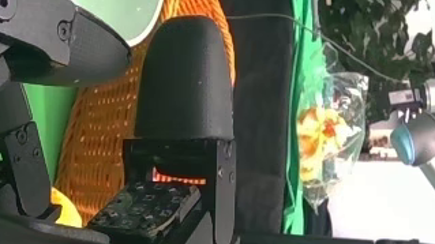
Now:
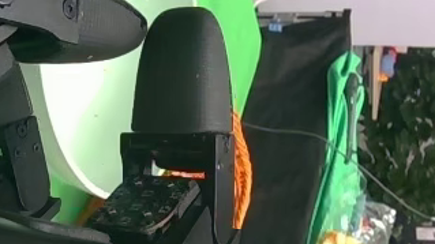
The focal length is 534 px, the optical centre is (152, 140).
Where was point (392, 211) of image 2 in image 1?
[364, 79]
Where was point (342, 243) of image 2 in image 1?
[322, 116]
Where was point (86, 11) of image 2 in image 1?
moved
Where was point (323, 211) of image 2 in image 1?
[299, 90]
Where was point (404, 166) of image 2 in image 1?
[361, 48]
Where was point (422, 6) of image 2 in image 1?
out of view
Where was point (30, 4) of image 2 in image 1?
moved
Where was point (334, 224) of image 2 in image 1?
[310, 101]
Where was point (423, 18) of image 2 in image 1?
out of view
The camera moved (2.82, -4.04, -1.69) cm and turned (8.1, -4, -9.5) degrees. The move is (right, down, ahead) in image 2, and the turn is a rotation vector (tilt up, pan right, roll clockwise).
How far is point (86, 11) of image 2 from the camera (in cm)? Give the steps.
Match in image 1: it moved, so can't triangulate
Estimated depth ~ 14.2 cm
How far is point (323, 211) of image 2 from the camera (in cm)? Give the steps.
Match in image 1: (299, 90)
Lens distortion: small
Corrected for the turn = (299, 90) rotated by (-8.1, 4, 9.5) degrees = (340, 194)
Disparity in x = 340 - 323 = 17 px
Pixels from centre = 340 - 152 = 188 px
Depth = (focal length * move right - pixels from centre * move ahead) / disparity = (534 * 2.82 - 188 * (-1.69)) / 17 = (1505.88 - (-317.72)) / 17 = 1823.6 / 17 = 107.3 cm
